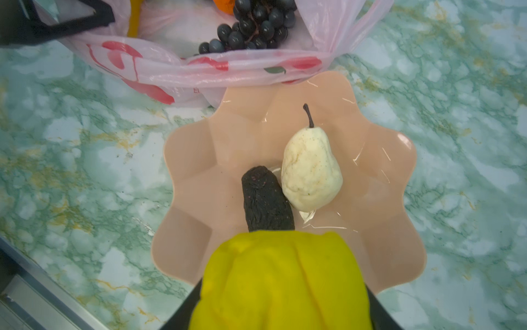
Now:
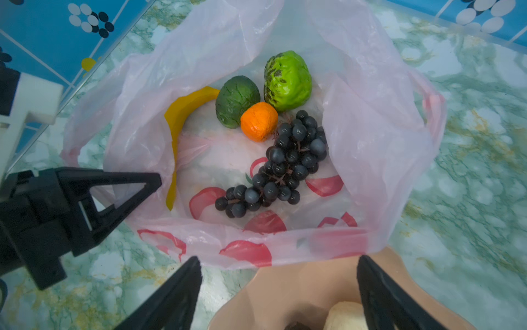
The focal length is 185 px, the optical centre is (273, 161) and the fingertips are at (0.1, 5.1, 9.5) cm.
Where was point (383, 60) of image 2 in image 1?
out of view
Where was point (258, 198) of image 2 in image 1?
[222, 47]
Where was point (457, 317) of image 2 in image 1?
[395, 135]
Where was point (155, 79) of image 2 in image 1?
out of view
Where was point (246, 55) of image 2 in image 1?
out of view
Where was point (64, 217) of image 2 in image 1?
out of view
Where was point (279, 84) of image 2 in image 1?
out of view
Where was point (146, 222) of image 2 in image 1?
[96, 37]
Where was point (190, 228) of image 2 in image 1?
[144, 43]
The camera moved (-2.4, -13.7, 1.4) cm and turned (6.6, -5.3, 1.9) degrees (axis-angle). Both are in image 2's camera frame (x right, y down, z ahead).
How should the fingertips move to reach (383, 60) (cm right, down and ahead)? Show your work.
In image 1: out of view, so can't triangulate
Depth: about 16.6 cm
Right of the camera: about 9.8 cm
Down from the camera: about -8.4 cm
From the fingertips = (right, down, depth) - fingertips = (9.8, -8.4, 16.6) - (0.1, 5.1, 9.5) = (9.7, -13.5, 7.1) cm
Is that point where the fingertips would close? no
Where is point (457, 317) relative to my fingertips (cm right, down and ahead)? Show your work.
In image 1: (395, 135)
Lens distortion: small
Without the rotation = (395, 135) rotated by (-6.6, 5.3, -1.9) degrees = (419, 151)
Shift in y = 151 - 317 = -166 px
Pixels from centre = 151 - 161 = -10 px
Depth = (focal length * move down - pixels from centre * move ahead) / shift = (185 * (-13.7) - (-10) * 1.4) / (-166) = (-2534.5 - (-14)) / (-166) = -2520.5 / (-166) = 15.2 cm
Right of the camera: about 15.1 cm
Down from the camera: about 12.1 cm
From the fingertips = (right, down, depth) - fingertips = (15.1, 12.1, 15.2) - (0.1, 5.1, 9.5) = (15.0, 7.0, 5.7) cm
Is that point where the fingertips would close? no
